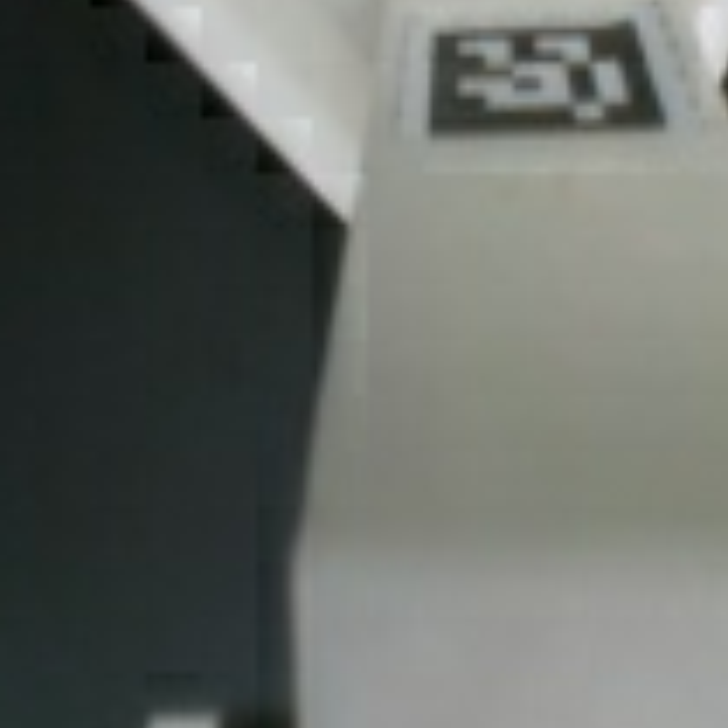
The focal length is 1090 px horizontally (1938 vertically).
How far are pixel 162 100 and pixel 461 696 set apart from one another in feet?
0.42

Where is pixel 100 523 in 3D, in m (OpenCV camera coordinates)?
(-0.047, 0.016, 0.206)

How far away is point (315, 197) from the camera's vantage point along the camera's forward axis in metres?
0.19

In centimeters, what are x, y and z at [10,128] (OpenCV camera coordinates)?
(-5.8, -2.2, 18.8)

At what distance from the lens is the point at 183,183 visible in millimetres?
189

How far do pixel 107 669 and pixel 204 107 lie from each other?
0.07 metres

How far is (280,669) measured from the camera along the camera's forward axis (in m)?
0.21

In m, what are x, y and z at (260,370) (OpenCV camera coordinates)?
(-0.018, 0.001, 0.197)

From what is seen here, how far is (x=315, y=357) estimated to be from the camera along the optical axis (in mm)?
195

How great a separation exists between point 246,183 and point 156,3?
3.8 centimetres

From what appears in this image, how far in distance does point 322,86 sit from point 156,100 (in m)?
0.04

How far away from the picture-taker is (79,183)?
7.46 inches

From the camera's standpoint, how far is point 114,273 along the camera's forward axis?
0.634 feet

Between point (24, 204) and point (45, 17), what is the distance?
0.063 feet

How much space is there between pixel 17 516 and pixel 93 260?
32 millimetres

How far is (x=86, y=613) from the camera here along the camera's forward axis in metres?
0.21

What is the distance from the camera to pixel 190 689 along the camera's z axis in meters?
0.21

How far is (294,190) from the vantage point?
0.616 feet
